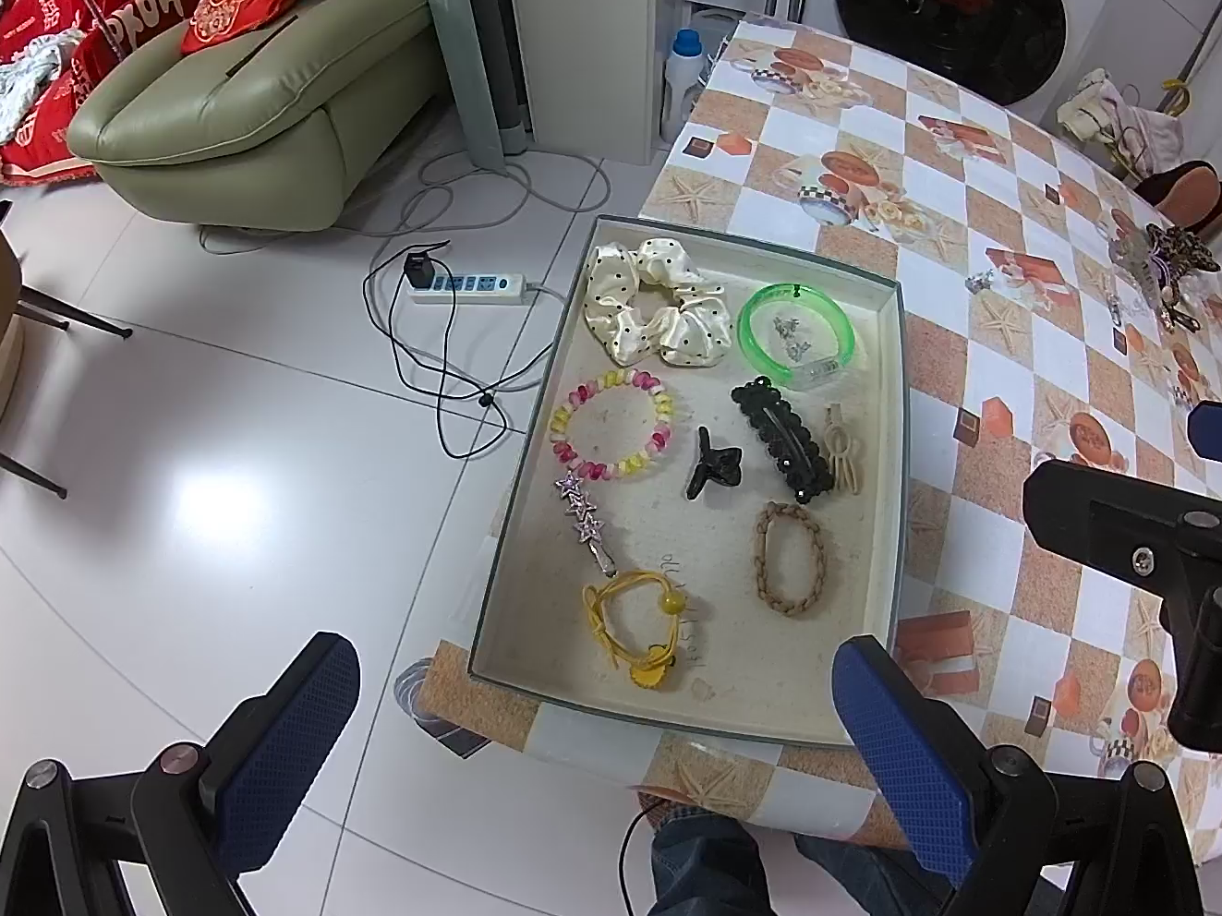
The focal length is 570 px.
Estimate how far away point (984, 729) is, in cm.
27.0
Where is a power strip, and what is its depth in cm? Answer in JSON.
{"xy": [472, 286], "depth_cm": 102.2}
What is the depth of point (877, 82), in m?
0.443
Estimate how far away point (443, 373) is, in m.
0.992
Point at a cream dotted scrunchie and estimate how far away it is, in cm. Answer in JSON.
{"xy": [687, 332], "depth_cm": 31.9}
